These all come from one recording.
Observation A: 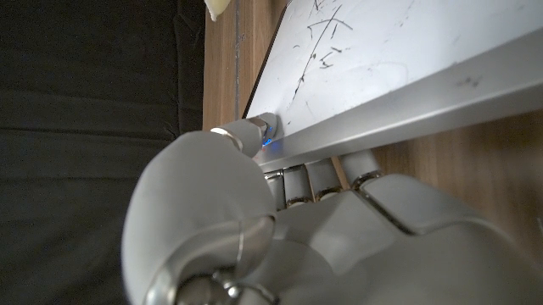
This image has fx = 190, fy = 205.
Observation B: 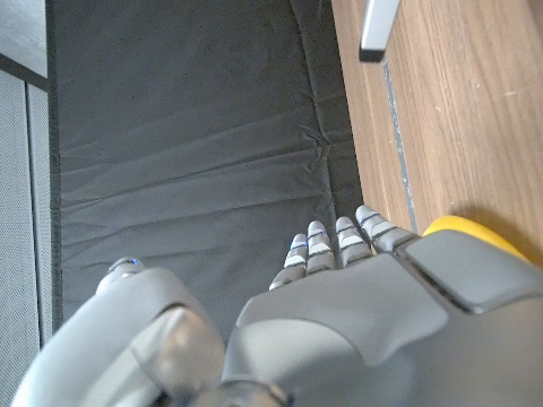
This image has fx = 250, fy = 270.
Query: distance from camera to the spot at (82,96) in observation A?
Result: about 19.5 inches
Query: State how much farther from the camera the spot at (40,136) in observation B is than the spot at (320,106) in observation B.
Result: about 31.1 inches
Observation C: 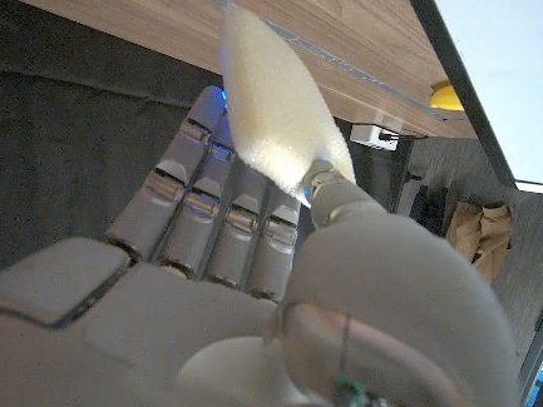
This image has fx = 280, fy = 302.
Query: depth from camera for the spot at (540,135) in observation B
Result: about 5.5 inches
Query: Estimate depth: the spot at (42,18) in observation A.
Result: about 18.4 inches
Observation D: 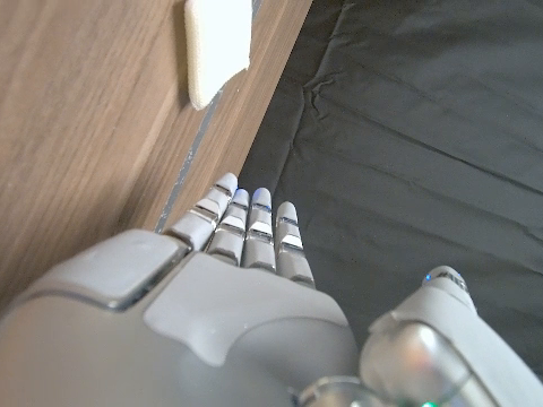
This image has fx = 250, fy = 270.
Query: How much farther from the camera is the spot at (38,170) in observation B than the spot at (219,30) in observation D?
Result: 46.6 inches
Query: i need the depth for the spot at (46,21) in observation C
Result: about 16.2 inches
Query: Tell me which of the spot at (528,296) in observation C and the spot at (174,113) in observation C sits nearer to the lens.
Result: the spot at (174,113) in observation C
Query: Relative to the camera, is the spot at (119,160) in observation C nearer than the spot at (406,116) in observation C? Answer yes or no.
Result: yes
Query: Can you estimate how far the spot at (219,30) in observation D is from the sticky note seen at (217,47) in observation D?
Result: about 0.4 inches
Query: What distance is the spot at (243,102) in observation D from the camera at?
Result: about 15.4 inches
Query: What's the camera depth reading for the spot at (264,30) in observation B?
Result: about 27.3 inches
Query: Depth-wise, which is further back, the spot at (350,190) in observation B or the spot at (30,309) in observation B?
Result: the spot at (30,309) in observation B
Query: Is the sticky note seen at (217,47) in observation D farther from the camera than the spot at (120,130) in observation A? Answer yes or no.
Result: no
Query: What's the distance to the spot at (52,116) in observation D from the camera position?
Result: about 5.0 inches
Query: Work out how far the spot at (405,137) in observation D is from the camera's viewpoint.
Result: about 22.1 inches
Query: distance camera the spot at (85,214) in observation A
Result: about 18.7 inches
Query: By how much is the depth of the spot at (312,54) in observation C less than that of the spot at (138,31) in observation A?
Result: 7.0 inches
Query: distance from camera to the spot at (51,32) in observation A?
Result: about 18.7 inches
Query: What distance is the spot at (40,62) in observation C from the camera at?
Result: about 16.4 inches
